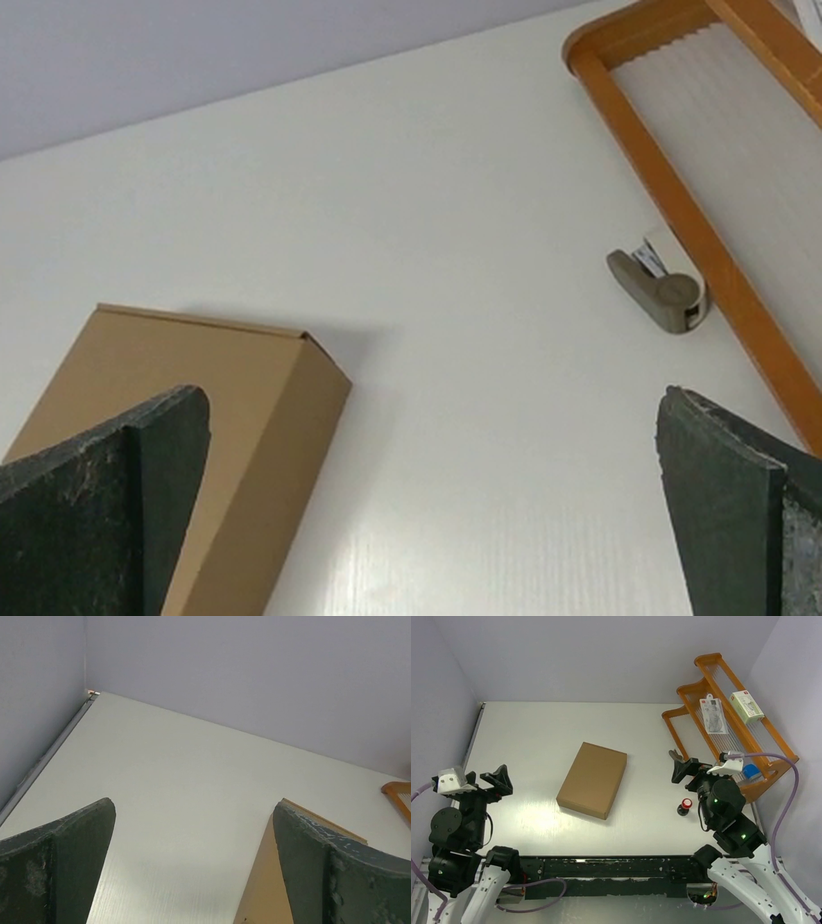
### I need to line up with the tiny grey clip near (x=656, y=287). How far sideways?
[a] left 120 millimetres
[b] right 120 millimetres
b

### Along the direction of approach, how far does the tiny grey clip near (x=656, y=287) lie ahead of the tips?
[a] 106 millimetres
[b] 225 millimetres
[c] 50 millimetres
b

